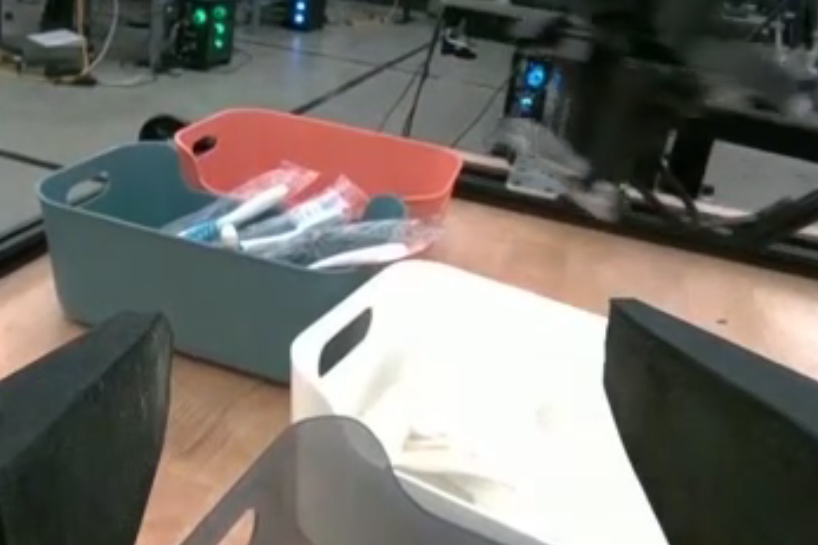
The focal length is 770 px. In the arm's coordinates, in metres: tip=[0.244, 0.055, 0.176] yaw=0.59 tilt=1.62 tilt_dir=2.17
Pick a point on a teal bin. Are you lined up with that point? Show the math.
Teal bin: pixel (239, 300)
Going straight down, the gripper lands: below the image
Error right in the image ≈ -0.037 m
Error up in the image ≈ 0.258 m
Image right, in the arm's axes = (cos(yaw), sin(yaw)) = (cos(0.59), sin(0.59)) = (0.831, 0.556)
Image up, in the arm's axes = (-sin(yaw), cos(yaw)) = (-0.556, 0.831)
Move = error right · image right + error up · image up = -0.037 · (0.831, 0.556) + 0.258 · (-0.556, 0.831) = (-0.174, 0.194) m
Target = tip + move = (0.244, 0.055) + (-0.174, 0.194) = (0.070, 0.249) m
Length of the move = √((-0.174)² + 0.194²) = 0.261 m
Lined up (within 0.02 m)? 0.261 ≥ 0.02, so no
